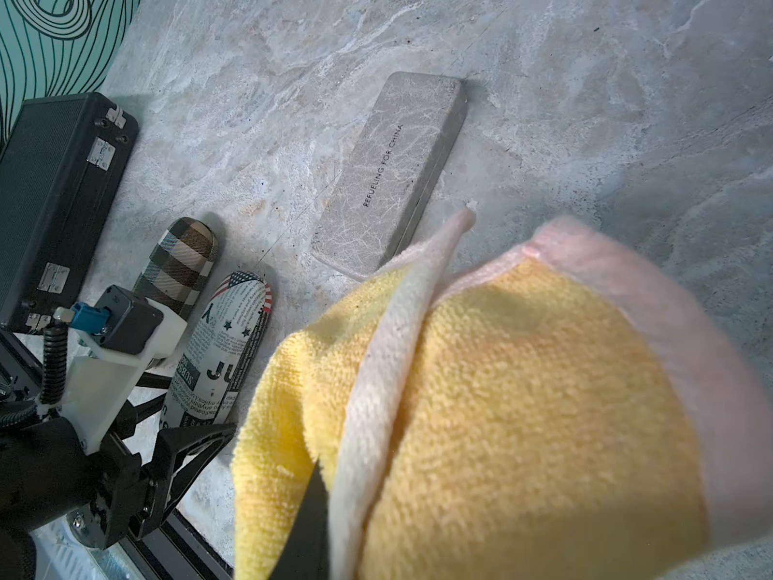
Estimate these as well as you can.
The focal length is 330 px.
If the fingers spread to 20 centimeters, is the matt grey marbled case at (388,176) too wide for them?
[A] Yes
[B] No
B
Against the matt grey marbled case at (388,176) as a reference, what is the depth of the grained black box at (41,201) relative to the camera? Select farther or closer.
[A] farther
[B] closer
A
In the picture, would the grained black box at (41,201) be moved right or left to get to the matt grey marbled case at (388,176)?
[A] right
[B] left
A
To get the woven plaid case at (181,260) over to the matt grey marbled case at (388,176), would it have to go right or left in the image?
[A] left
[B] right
B
